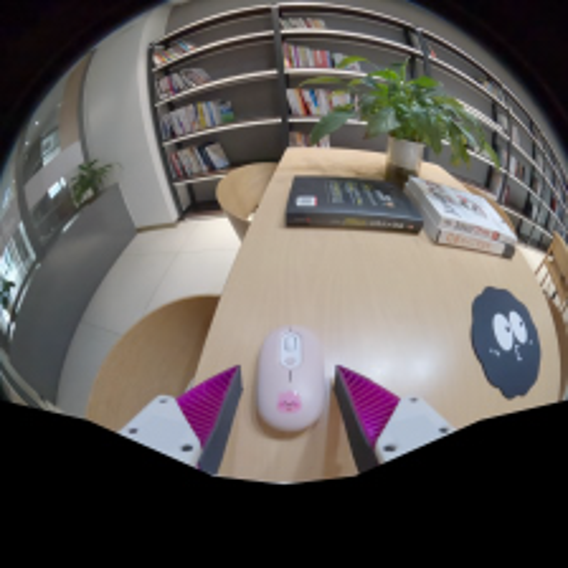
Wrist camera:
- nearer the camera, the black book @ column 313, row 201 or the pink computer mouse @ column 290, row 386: pink computer mouse
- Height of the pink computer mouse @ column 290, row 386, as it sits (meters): 0.04
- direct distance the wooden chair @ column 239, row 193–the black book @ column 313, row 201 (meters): 0.42
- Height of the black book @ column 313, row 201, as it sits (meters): 0.03
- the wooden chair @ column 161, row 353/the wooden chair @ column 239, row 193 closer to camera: wooden chair @ column 161, row 353
